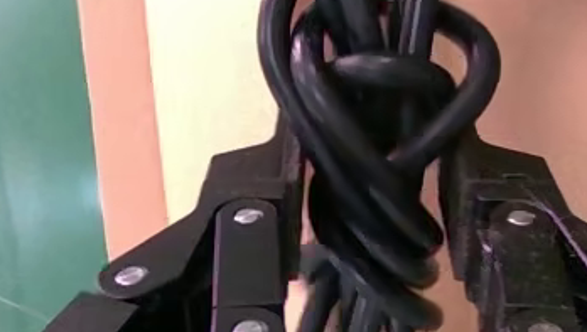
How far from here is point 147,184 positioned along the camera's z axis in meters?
0.41

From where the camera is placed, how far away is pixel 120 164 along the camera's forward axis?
415 mm

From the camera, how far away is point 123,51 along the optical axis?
398 mm

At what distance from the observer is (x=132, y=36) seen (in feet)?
1.29

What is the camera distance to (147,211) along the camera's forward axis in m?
0.41

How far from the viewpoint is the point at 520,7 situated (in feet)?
0.77

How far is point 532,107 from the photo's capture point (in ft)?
0.79
